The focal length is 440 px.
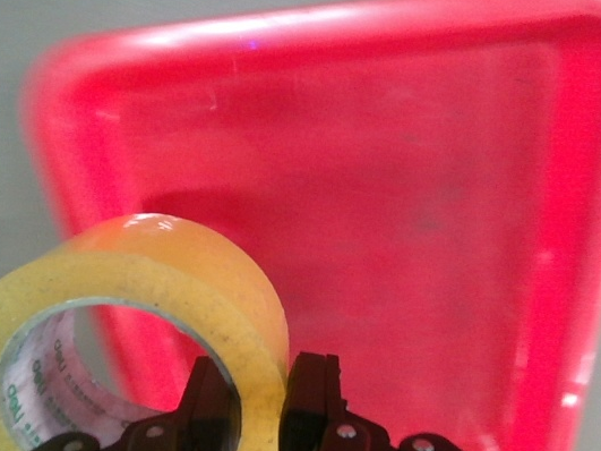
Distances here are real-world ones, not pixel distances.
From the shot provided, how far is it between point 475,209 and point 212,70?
154 millimetres

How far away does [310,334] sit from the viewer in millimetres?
264

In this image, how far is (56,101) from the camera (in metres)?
0.179

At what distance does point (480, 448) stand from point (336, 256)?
0.633 ft

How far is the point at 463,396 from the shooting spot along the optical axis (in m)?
0.291

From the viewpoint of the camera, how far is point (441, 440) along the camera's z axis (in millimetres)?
101

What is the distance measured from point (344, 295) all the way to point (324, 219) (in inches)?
1.94

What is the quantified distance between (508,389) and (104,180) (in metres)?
0.280

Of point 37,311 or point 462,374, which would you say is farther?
point 462,374

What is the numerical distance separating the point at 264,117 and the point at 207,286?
11.8cm

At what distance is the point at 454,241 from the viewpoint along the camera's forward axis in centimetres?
24.6

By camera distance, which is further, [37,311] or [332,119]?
[332,119]

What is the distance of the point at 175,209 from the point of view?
8.98 inches

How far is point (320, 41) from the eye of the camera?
18.8cm

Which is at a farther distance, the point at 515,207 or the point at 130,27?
the point at 515,207

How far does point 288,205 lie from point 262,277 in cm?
8.9

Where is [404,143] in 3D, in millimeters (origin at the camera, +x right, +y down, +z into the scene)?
(52, -41, 223)

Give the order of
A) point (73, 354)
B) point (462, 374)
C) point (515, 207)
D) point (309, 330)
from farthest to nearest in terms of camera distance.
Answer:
point (462, 374) > point (309, 330) > point (515, 207) > point (73, 354)

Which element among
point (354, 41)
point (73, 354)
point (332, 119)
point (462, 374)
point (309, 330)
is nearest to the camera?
point (73, 354)

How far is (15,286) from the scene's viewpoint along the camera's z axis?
4.57 inches

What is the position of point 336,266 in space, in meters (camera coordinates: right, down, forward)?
(0.020, 0.023, 0.247)

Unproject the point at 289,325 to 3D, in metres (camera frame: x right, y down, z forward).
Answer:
(-0.007, 0.060, 0.260)

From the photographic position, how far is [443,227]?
9.52 inches
